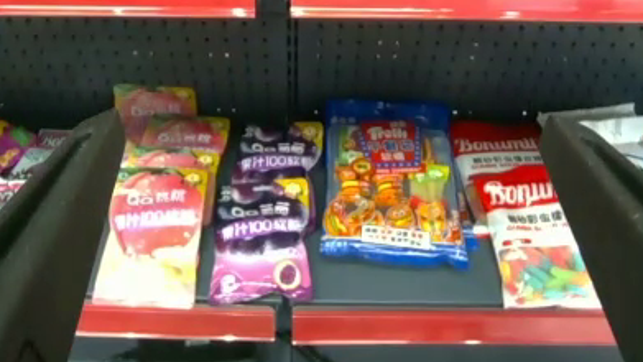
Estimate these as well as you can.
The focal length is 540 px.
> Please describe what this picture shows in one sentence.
The picture shows colourful bags of candy arranged on a dark shelf with red edging in front of a perforated black back panel, viewed between two dark gripper fingers.
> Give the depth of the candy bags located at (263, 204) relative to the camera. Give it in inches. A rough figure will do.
25 in
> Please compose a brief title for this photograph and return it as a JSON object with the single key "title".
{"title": "Candy Bags Displayed on a Store Shelf"}
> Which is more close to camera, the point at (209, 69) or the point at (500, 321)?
The point at (500, 321)
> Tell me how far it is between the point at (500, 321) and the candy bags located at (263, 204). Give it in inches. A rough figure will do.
11 in
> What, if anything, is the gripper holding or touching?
Nothing; the gripper is empty.
